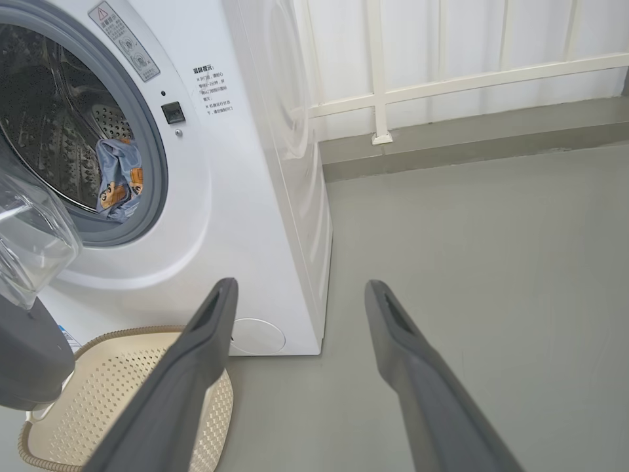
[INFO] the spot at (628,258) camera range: 0.58 metres
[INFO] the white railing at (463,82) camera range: 1.00 metres
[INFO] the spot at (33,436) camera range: 0.41 metres
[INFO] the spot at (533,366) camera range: 0.46 metres
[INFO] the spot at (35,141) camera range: 0.46 metres
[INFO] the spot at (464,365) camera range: 0.48 metres
